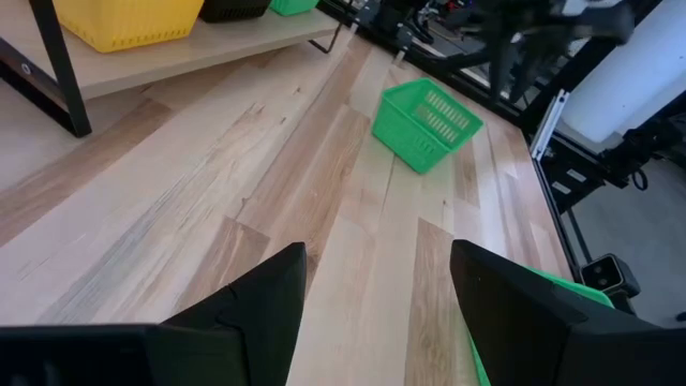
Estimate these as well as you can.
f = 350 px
[request] The black basket at (212, 15): nearer than 30 inches to the end effector's fingertips? Answer yes or no.
[reply] yes
[request] Relative to my fingertips, how far to the side is the yellow basket at (118, 25)? No need to be exact. Spell it out.
[reply] left: seven inches
[request] If the gripper moves 2.9 inches in the direction it points, is it still short of the yellow basket at (118, 25), or not? Answer yes or no.
[reply] yes
[request] I'd like the distance from the camera to the wooden board at (225, 42). No need to be exact. Spell it out.
[reply] fourteen inches
[request] what's the in-plane offset to the wooden board at (225, 42) from the tool tip's line
No need to be exact. Spell it out.
[reply] left: five inches; up: three inches
[request] In the wrist image, what vertical offset does the yellow basket at (118, 25) have from the end effector's pointing axis? No need to be exact. Spell it out.
[reply] up: three inches
